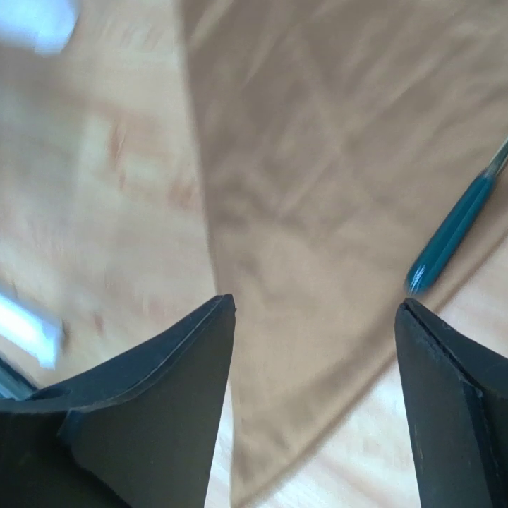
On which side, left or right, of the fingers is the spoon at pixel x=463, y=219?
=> right
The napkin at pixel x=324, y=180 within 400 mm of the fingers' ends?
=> yes
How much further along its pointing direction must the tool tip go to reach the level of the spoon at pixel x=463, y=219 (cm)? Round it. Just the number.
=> 11
